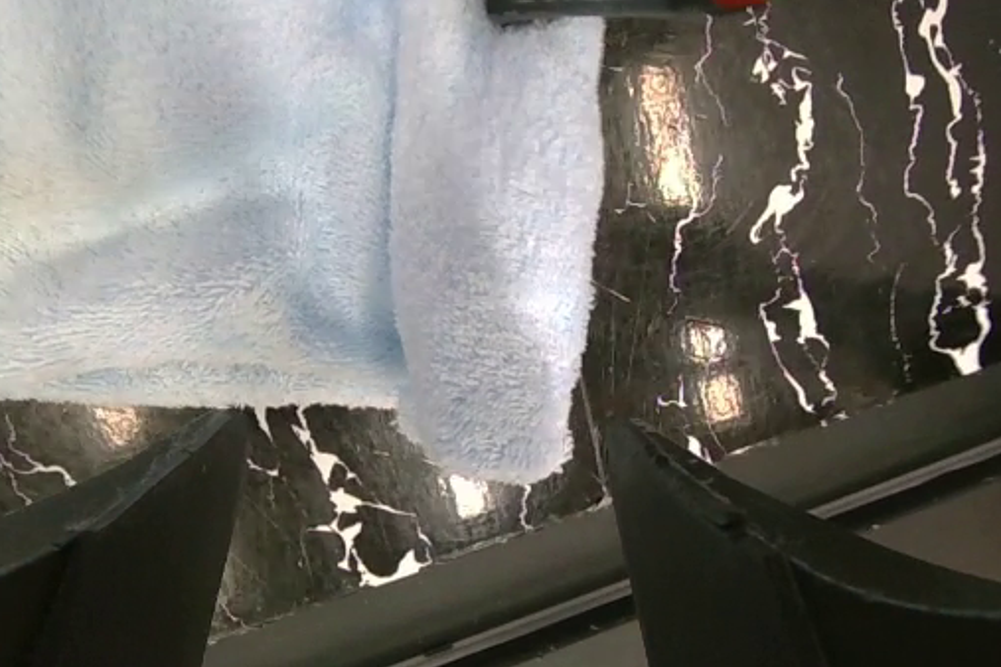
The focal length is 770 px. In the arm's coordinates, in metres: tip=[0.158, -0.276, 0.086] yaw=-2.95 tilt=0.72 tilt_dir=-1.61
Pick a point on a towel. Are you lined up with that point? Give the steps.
Towel: at (166, 133)
Where the gripper would land if it went straight down: (394, 394)
Error right in the picture: about -0.052 m
Error up in the picture: about 0.062 m
Picture right, in the arm's axes = (cos(yaw), sin(yaw)) = (cos(-2.95), sin(-2.95)) = (-0.982, -0.190)
Picture up, in the arm's axes = (-sin(yaw), cos(yaw)) = (0.190, -0.982)
Move = error right * picture right + error up * picture up = -0.052 * (-0.982, -0.190) + 0.062 * (0.190, -0.982) = (0.063, -0.051) m
New position = tip + move = (0.158, -0.276) + (0.063, -0.051) = (0.221, -0.327) m
Distance to move = sqrt(0.063^2 + (-0.051)^2) = 0.081 m
Lined up (within 0.02 m)? 0.081 >= 0.02, so no
